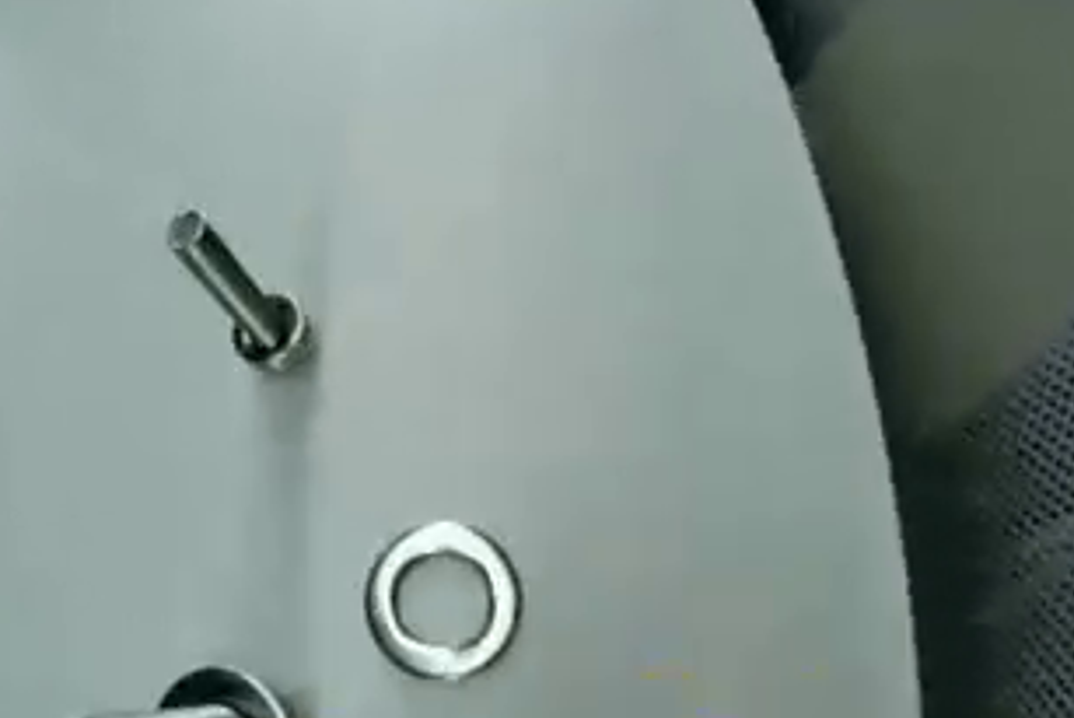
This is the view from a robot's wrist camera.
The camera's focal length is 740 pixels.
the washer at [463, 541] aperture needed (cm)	3.6
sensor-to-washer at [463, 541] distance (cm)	17.2
